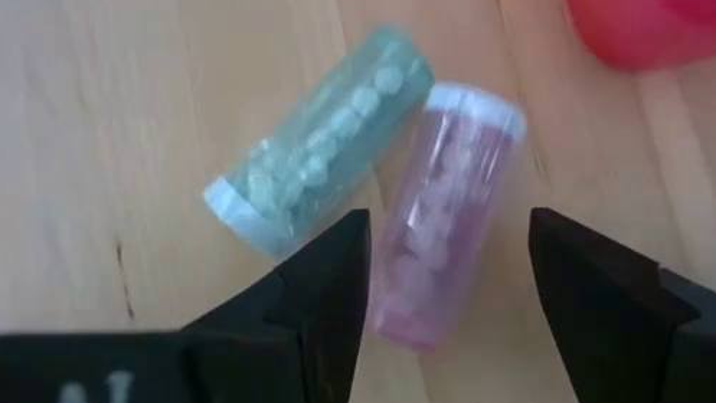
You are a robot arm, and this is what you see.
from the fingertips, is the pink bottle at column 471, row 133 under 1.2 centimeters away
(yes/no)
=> no
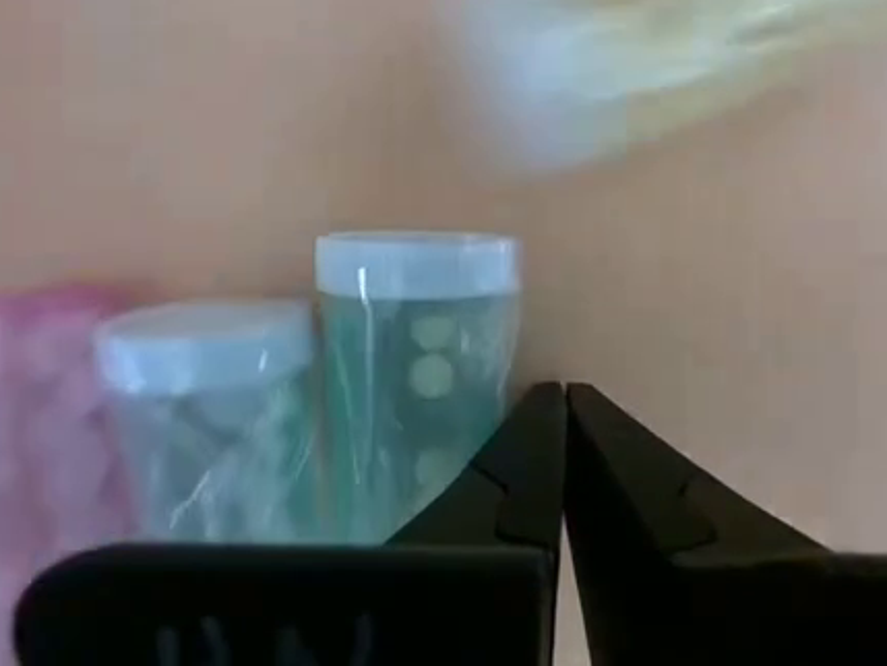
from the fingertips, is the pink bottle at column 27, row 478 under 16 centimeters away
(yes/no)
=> yes
